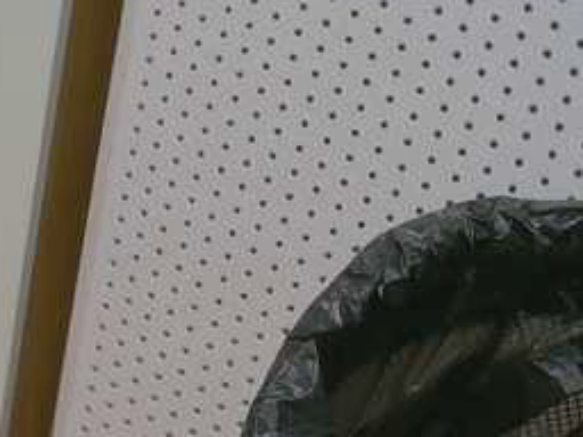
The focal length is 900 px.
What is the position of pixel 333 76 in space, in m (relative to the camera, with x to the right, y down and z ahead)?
(0.027, -0.094, 0.632)

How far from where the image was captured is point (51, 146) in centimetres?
70.7

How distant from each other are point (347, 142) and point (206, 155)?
10.5cm

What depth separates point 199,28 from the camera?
0.664 metres

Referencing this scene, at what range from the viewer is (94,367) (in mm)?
694

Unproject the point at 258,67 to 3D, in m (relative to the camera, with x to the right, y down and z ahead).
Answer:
(-0.025, -0.104, 0.650)

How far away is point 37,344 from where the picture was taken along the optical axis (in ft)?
2.401

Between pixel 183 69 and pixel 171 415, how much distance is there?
0.844 feet

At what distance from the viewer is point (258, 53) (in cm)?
65.0

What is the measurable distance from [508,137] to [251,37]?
19.0cm

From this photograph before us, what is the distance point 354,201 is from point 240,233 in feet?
0.280

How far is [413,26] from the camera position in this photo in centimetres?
61.6

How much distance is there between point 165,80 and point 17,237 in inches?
6.97

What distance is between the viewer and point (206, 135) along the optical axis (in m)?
0.661

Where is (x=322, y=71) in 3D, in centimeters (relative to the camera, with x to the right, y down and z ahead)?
(1.9, -9.8, 63.5)

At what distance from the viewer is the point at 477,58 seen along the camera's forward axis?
60.3 centimetres

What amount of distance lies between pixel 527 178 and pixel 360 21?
15.2 centimetres

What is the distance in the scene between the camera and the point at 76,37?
711 millimetres
